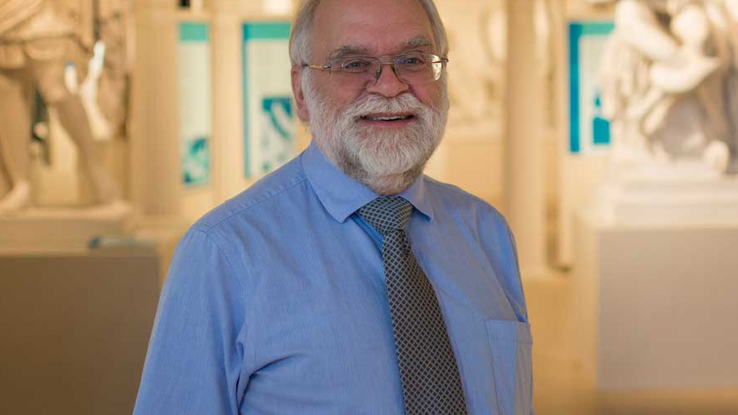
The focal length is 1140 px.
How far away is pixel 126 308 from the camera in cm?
612

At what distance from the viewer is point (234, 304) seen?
220cm

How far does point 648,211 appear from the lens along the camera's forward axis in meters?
6.90

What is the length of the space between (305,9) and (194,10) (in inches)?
452

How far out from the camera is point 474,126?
668 inches

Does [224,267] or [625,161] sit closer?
[224,267]

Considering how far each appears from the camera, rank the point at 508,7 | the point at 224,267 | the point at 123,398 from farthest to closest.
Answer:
the point at 508,7 → the point at 123,398 → the point at 224,267

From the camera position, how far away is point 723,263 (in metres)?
6.83

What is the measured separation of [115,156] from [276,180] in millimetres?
9321

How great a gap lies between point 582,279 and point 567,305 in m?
2.58

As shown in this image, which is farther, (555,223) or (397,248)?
(555,223)

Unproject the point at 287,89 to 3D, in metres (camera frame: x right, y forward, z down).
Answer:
(-0.83, 11.64, -1.21)

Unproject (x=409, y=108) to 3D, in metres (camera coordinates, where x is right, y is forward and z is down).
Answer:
(0.08, 2.32, -0.20)

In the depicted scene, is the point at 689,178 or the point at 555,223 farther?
the point at 555,223

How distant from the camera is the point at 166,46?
9.63 meters

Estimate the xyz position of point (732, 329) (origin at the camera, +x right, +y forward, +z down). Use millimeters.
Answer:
(2187, 6871, 732)

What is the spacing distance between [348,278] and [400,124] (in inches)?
13.0

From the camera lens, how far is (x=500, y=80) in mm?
16736

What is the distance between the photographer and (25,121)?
675 centimetres

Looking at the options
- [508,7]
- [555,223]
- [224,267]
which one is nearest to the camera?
[224,267]

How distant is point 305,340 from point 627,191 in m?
5.05

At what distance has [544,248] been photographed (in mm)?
12266

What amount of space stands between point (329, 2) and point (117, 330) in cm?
413
